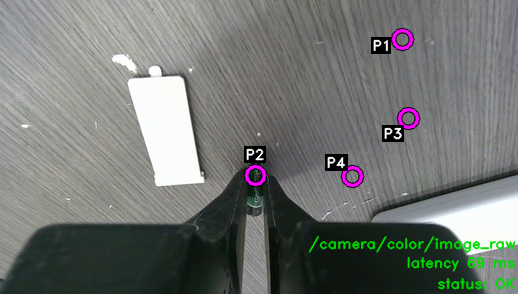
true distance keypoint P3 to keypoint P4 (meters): 0.04
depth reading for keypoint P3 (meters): 0.13
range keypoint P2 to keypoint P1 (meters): 0.09
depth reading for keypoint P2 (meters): 0.14
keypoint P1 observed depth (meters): 0.11
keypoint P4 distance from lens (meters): 0.16
